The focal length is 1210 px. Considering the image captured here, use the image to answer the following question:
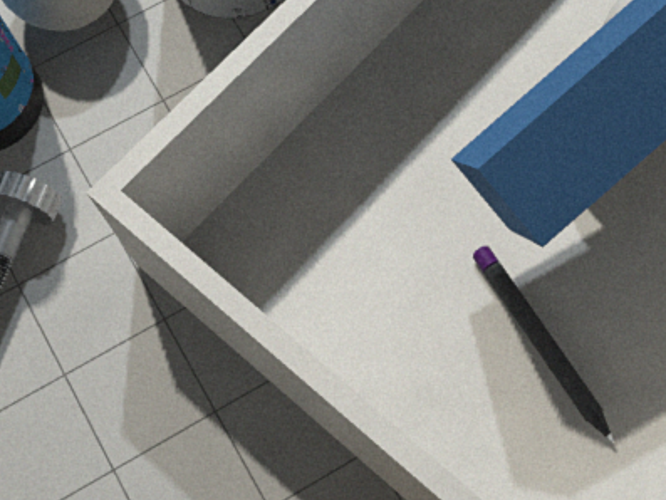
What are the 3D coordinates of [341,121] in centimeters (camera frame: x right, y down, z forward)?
(0.4, -5.7, 54.0)

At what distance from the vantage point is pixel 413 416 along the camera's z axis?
48.8cm

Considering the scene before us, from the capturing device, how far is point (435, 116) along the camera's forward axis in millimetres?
537

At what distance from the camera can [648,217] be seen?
1.671ft

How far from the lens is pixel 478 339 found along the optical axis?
1.630ft

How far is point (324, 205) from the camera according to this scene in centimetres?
52.6

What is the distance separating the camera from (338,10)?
500mm

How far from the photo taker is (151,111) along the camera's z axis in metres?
0.554

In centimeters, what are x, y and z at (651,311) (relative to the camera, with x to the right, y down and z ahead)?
(13.2, 2.5, 49.4)

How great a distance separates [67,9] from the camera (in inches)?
21.17
